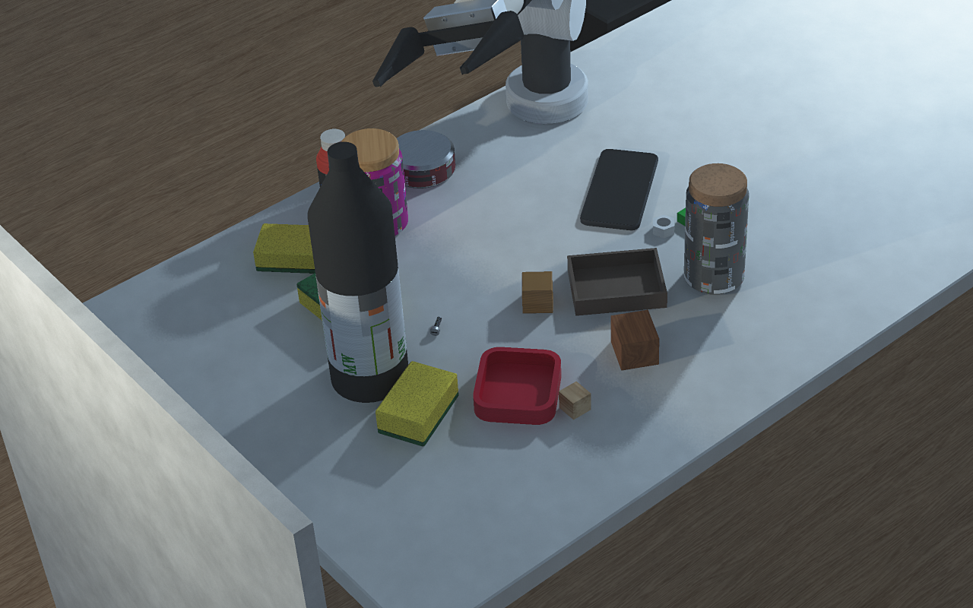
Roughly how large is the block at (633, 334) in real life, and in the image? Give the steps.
Actual size ≈ 6.2 cm
Endpoints: (630, 312), (639, 367)
Size in the image = sqrt((639 - 630)^2 + (367 - 312)^2) = 56 px
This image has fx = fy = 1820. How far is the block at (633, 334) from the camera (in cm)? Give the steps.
Distance from the camera = focal length * actual size / size in the image = 1820 * 6.2 / 56 = 201.5 cm
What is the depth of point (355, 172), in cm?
184.2
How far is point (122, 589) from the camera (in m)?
2.076
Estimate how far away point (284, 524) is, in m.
1.530
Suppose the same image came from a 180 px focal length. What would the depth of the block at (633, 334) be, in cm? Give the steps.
Distance from the camera = focal length * actual size / size in the image = 180 * 6.2 / 56 = 19.9 cm
